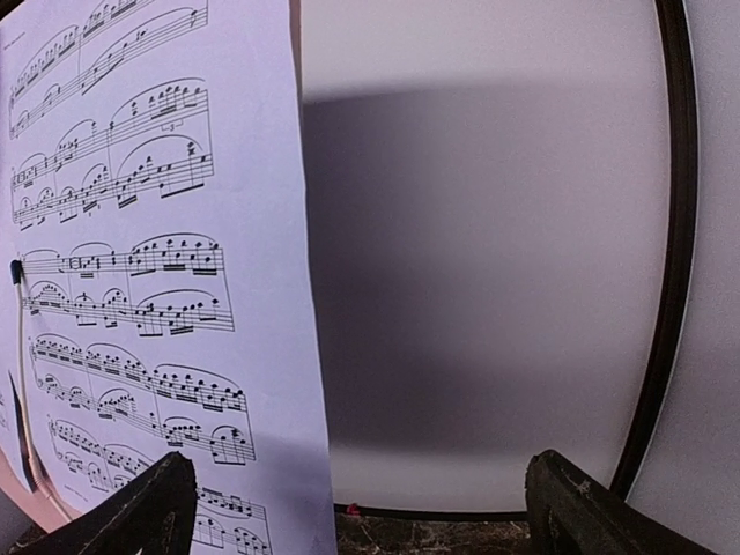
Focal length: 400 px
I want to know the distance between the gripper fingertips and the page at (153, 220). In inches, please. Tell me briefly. I'd put it at 4.0 inches.
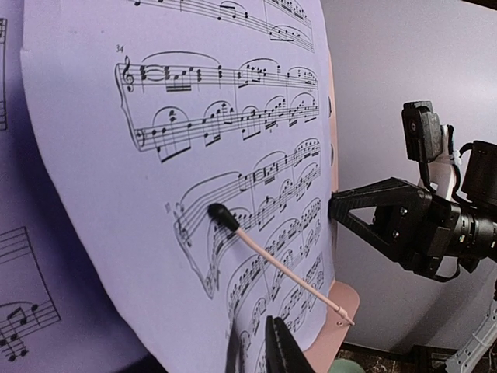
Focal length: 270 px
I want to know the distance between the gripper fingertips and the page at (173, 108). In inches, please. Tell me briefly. I'd put it at 3.3 inches.
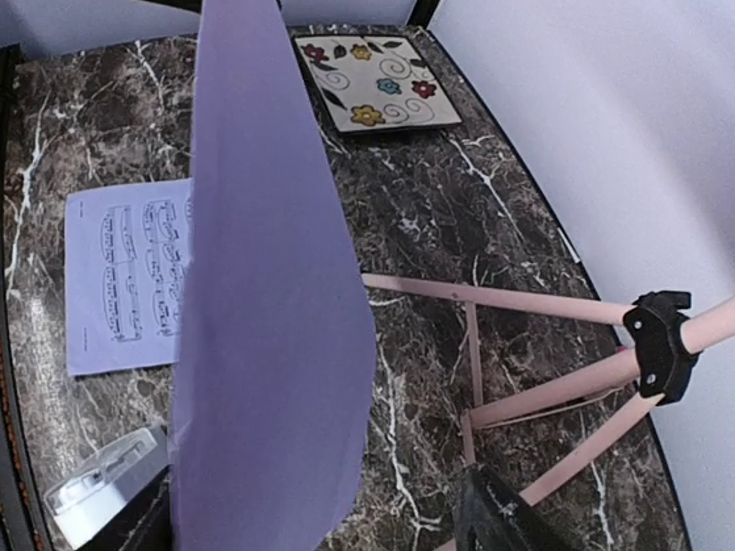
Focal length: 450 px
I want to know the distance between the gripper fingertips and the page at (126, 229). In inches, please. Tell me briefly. I'd put it at 16.4 inches.
